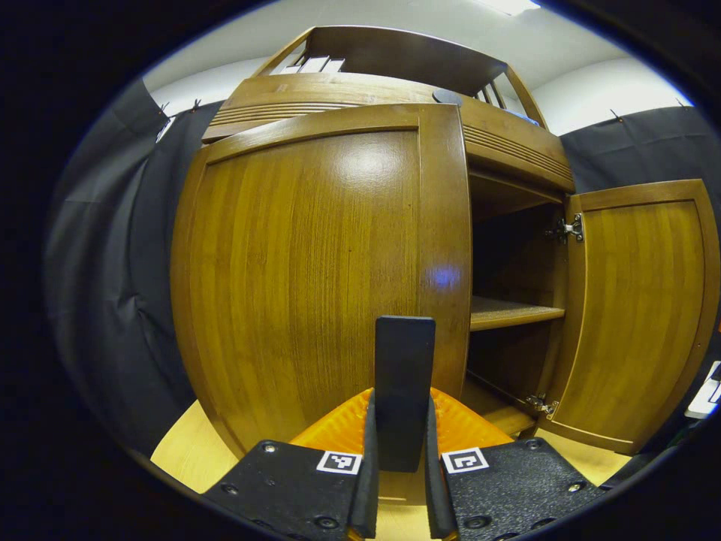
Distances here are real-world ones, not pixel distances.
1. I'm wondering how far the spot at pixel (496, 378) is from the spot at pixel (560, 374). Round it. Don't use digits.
twenty-one centimetres
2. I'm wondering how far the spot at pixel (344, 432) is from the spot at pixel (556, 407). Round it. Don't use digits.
forty-three centimetres
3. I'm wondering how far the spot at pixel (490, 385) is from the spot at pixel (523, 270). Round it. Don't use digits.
thirty-four centimetres
